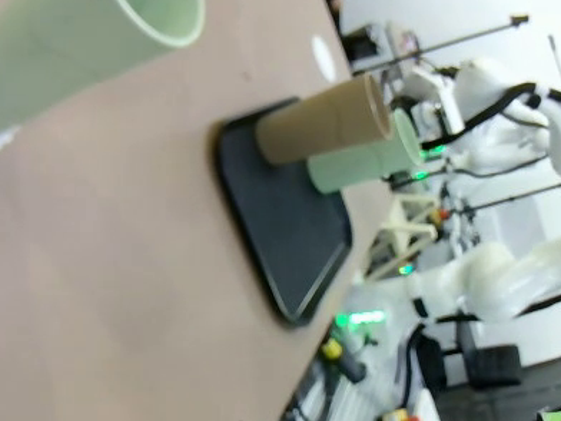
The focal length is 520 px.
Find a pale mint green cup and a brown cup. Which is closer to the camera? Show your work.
Pale mint green cup: at (115, 0), depth ≈ 19.1 cm
Brown cup: at (347, 115), depth ≈ 59.3 cm
Depths: 19.1 < 59.3
Closer to the camera: pale mint green cup
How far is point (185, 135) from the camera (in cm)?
50.0
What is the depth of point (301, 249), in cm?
69.5
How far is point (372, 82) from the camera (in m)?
0.605
